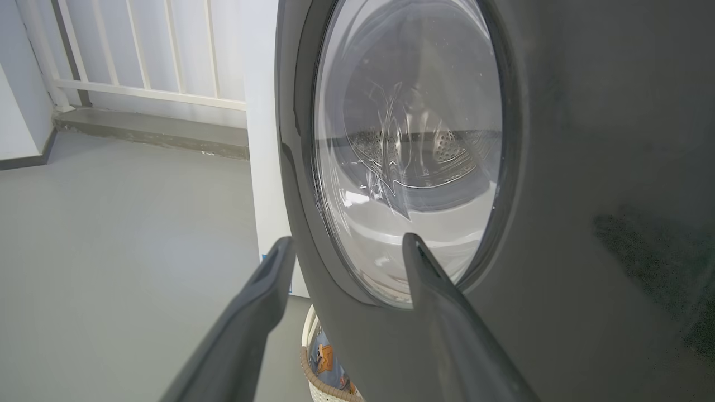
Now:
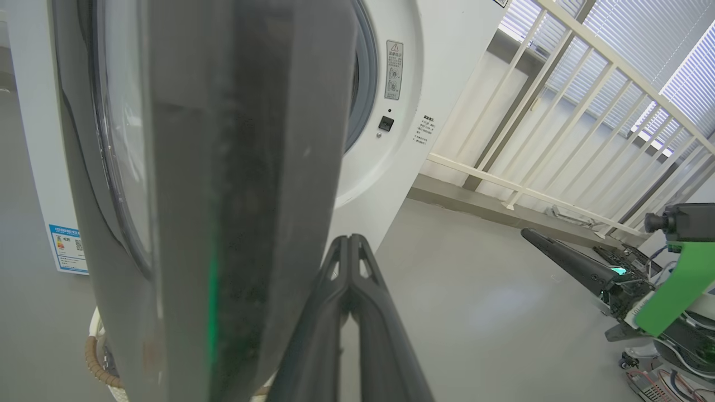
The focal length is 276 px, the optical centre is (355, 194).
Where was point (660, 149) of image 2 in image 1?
out of view
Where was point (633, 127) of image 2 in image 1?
out of view
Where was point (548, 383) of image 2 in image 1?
out of view
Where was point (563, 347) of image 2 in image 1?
out of view
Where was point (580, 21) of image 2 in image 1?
out of view
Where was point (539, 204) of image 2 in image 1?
out of view
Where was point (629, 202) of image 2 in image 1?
out of view
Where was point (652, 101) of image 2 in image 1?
out of view
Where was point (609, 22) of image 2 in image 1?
out of view
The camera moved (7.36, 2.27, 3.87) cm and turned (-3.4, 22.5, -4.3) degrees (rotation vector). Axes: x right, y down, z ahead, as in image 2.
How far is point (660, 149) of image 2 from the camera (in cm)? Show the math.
Same point in image 1: out of view, so can't triangulate
Estimated depth ≈ 154.9 cm
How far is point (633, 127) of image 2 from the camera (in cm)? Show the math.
Same point in image 1: out of view, so can't triangulate
Estimated depth ≈ 143.8 cm
